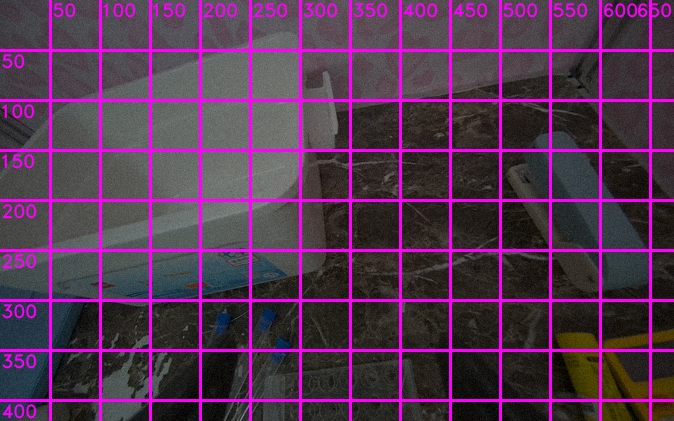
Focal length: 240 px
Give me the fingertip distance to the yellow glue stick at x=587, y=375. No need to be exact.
23 centimeters in a straight line.
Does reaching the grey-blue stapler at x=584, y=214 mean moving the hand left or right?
The grey-blue stapler at x=584, y=214? right.
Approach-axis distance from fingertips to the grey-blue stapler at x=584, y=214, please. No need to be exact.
Close to 13 centimeters.
